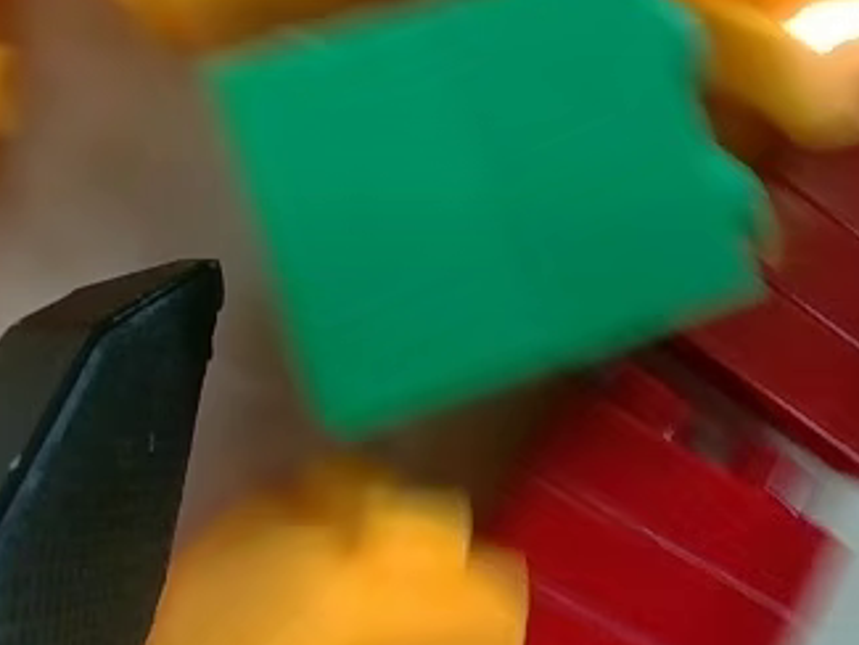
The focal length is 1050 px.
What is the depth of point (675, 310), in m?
0.086
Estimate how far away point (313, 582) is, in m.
0.091
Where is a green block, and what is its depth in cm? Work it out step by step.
Pixel: (498, 196)
Edge pixels: (267, 256), (701, 112)
Size in the image = √((701 − 267)² + (256 − 112)²) = 457 px
True size ≈ 3.7 cm
Distance = focal length × true size / size in the image = 1050 × 3.7 / 457 = 8.5 cm
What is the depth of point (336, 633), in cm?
8.7
